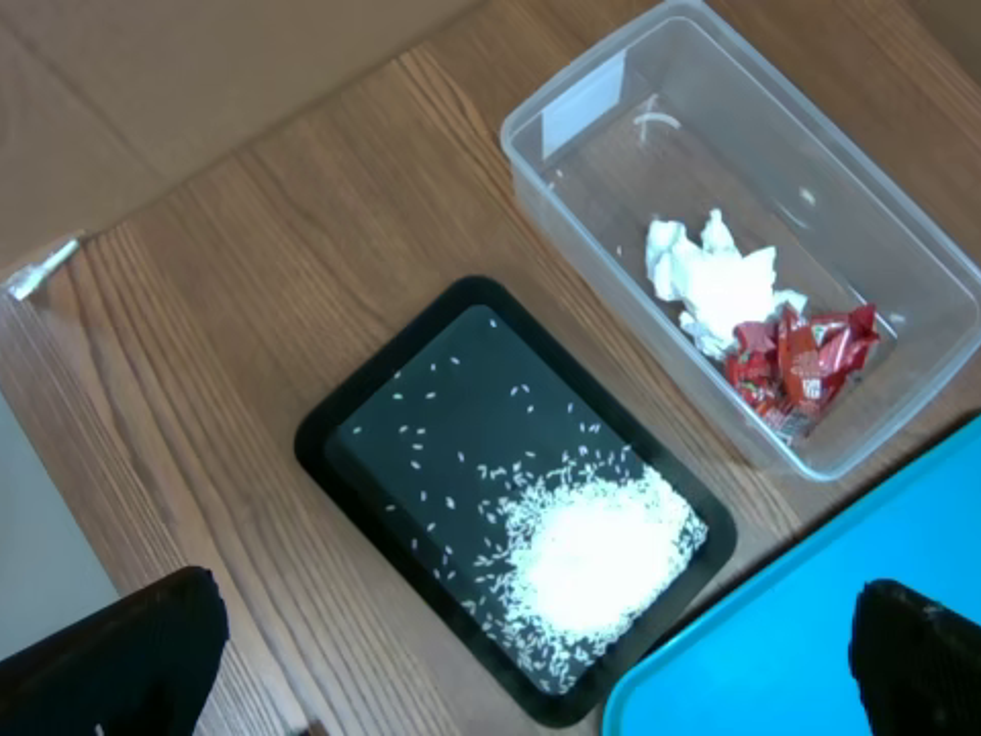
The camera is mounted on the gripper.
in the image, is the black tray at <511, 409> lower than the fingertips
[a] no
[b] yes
[a] no
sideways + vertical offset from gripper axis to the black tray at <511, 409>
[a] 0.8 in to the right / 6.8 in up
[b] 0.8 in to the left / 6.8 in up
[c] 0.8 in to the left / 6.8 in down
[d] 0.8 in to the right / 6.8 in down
[c] 0.8 in to the left / 6.8 in down
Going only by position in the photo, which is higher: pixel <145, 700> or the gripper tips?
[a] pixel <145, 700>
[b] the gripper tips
[b] the gripper tips
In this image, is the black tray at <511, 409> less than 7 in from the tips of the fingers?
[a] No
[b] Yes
[a] No
